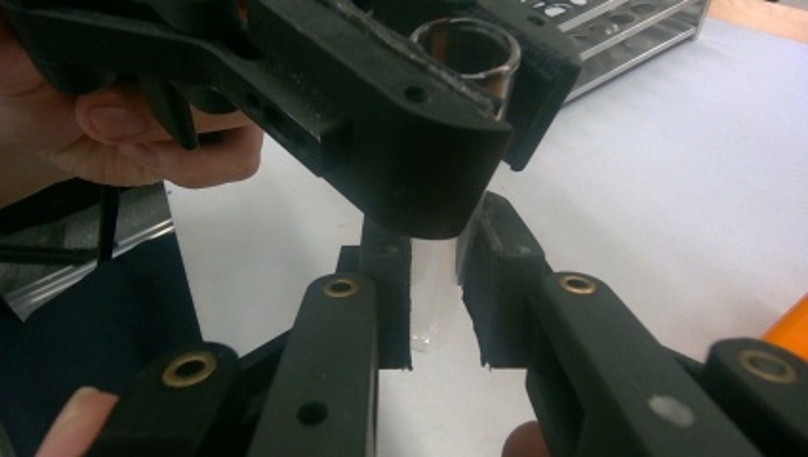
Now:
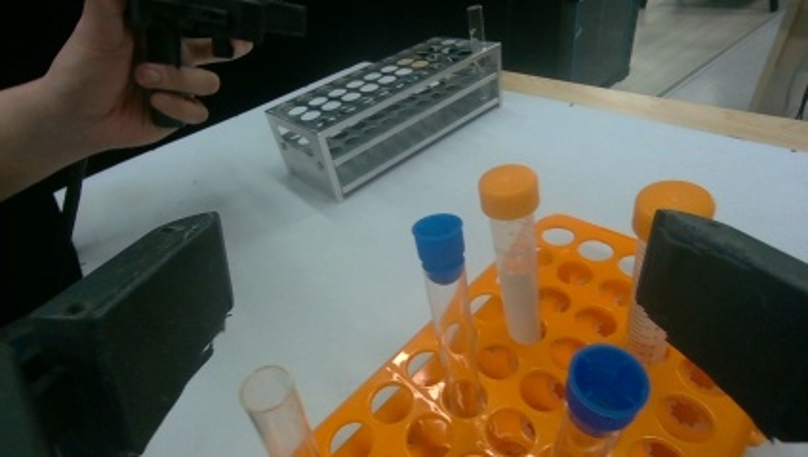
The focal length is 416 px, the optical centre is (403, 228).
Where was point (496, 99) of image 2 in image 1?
[692, 30]
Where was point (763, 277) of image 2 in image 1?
on the gripper
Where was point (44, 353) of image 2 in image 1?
on the gripper
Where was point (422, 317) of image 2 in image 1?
hidden
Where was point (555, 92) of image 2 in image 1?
[770, 21]
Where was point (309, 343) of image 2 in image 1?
[445, 366]
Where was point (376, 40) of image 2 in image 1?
out of view
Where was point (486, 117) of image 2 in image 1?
[674, 54]
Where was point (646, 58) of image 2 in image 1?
out of view
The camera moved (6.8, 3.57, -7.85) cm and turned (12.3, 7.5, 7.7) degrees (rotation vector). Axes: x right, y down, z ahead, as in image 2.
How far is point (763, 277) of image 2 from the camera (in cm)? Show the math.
In image 1: it moves with the camera, so can't triangulate
Depth by eye ≈ 6.2 cm
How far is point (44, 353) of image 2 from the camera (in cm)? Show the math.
In image 1: it moves with the camera, so can't triangulate
Depth by eye ≈ 5.3 cm
